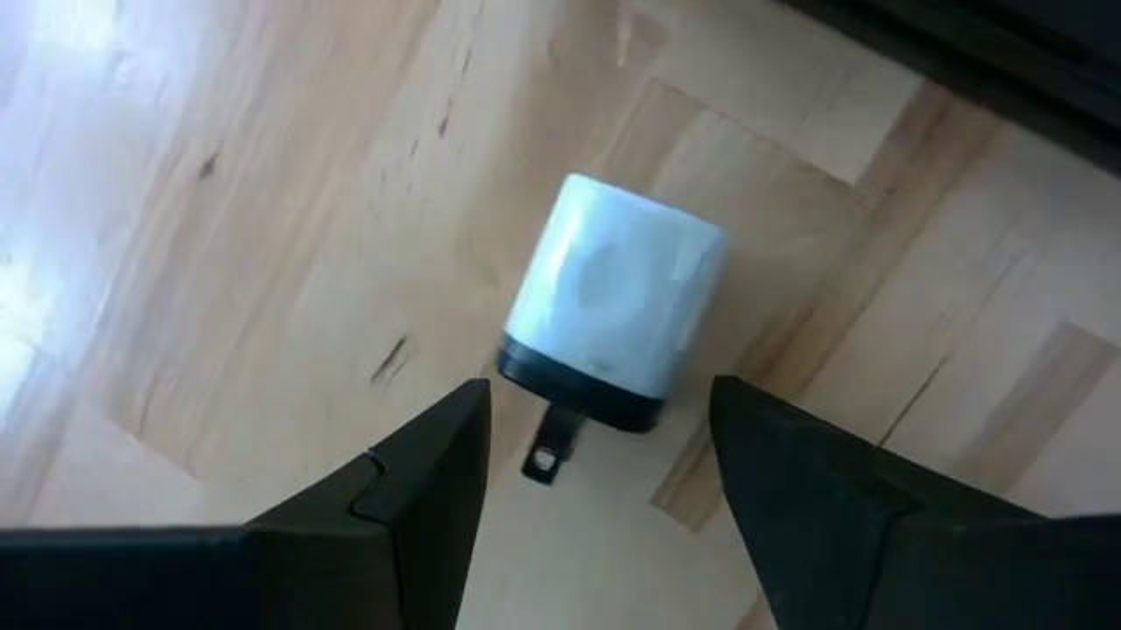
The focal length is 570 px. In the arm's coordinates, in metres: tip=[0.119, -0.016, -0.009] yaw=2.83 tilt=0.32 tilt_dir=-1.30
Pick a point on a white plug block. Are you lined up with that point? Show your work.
White plug block: pixel (612, 324)
Spot straight below the gripper: (613, 407)
Error right in the image ≈ 0.000 m
Error up in the image ≈ 0.018 m
Image right, in the arm's axes = (cos(yaw), sin(yaw)) = (cos(2.83), sin(2.83)) = (-0.952, 0.307)
Image up, in the arm's axes = (-sin(yaw), cos(yaw)) = (-0.307, -0.952)
Move = error right × image right + error up × image up = 0.000 × (-0.952, 0.307) + 0.018 × (-0.307, -0.952) = (-0.006, -0.017) m
New position = tip + move = (0.119, -0.016) + (-0.006, -0.017) = (0.113, -0.033) m
Length of the move = √((-0.006)² + (-0.017)²) = 0.018 m
Lined up (within 0.02 m)? 0.018 < 0.02, so yes
